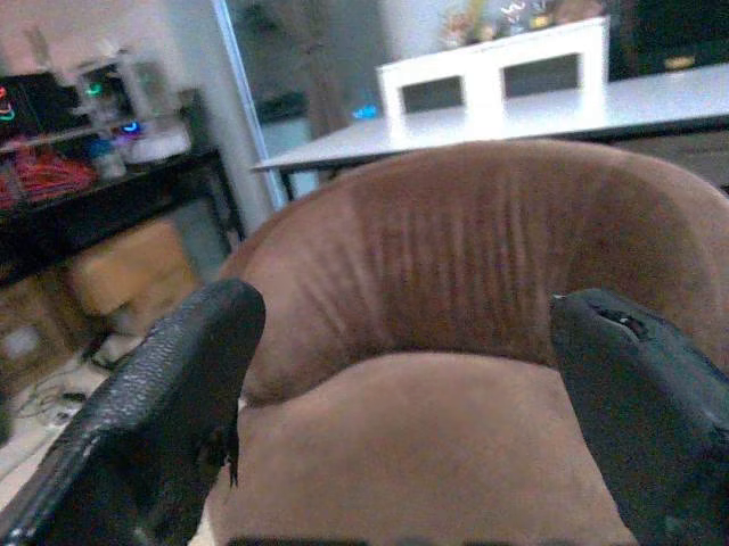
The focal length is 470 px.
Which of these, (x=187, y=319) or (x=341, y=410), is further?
(x=341, y=410)

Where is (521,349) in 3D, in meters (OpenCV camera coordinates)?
(0.266, 0.133, 0.819)

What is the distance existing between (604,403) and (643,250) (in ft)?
2.075

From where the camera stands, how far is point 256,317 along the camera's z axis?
97 mm

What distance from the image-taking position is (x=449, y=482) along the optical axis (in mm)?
608

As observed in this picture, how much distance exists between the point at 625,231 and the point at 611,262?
0.154 feet

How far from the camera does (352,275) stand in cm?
89.4

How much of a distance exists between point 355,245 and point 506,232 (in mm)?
278

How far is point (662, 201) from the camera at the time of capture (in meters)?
0.624

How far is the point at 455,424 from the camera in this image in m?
0.705

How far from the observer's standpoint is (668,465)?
0.215ft

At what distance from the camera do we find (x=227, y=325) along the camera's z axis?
3.10 inches

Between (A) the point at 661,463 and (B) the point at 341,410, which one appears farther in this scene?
(B) the point at 341,410

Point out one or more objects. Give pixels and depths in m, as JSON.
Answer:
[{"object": "sofa seat", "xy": [410, 443], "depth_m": 0.681}]

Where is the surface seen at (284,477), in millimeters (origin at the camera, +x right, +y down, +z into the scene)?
(-123, 293, 672)

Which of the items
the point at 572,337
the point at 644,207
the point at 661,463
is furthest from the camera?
the point at 644,207

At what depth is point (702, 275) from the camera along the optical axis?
21.39 inches

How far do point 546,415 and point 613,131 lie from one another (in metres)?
0.524
